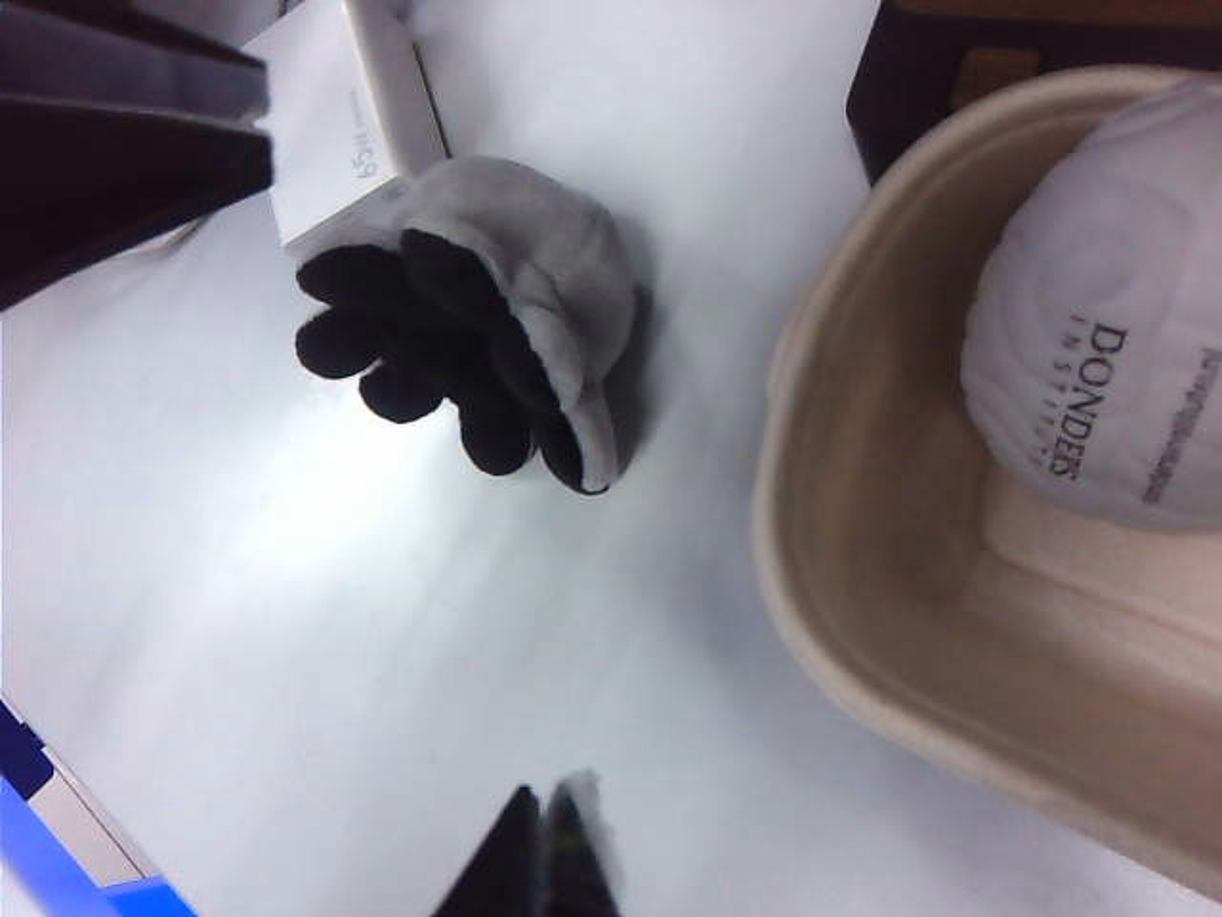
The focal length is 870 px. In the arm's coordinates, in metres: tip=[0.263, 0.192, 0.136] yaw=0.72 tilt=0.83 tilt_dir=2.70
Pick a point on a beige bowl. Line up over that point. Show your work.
Beige bowl: at (1033, 644)
Going straight down, the gripper lands at: (783, 711)
Error right in the image ≈ 0.052 m
Error up in the image ≈ 0.017 m
Image right, in the arm's axes = (cos(yaw), sin(yaw)) = (cos(0.72), sin(0.72)) = (0.752, 0.659)
Image up, in the arm's axes = (-sin(yaw), cos(yaw)) = (-0.659, 0.752)
Move = error right · image right + error up · image up = 0.052 · (0.752, 0.659) + 0.017 · (-0.659, 0.752) = (0.028, 0.047) m
New position = tip + move = (0.263, 0.192) + (0.028, 0.047) = (0.291, 0.239) m
Distance to move = √(0.028² + 0.047²) = 0.055 m
Already lined up (within 0.02 m)? 0.055 ≥ 0.02, so no
